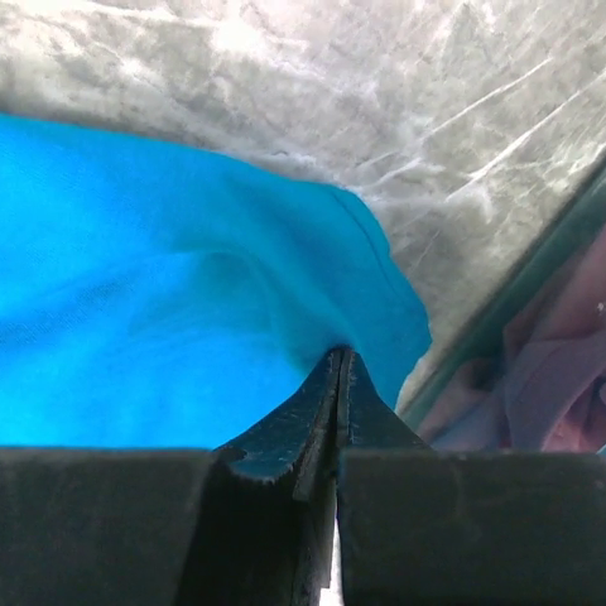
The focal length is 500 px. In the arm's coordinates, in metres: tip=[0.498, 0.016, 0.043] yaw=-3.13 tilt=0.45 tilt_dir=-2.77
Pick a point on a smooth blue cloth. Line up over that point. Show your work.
Smooth blue cloth: pixel (145, 291)
Spot straight below the gripper: (324, 329)
Error right in the picture ≈ -0.047 m
Error up in the picture ≈ 0.029 m
Picture right, in the arm's axes = (cos(yaw), sin(yaw)) = (cos(-3.13), sin(-3.13)) = (-1.000, -0.012)
Picture up, in the arm's axes = (-sin(yaw), cos(yaw)) = (0.012, -1.000)
Move = error right × picture right + error up × picture up = -0.047 × (-1.000, -0.012) + 0.029 × (0.012, -1.000) = (0.047, -0.028) m
Goal = tip + move = (0.498, 0.016) + (0.047, -0.028) = (0.545, -0.012) m
Length of the move = √(0.047² + (-0.028)²) = 0.055 m
Lined up to begin with (within 0.02 m)? 0.055 ≥ 0.02, so no
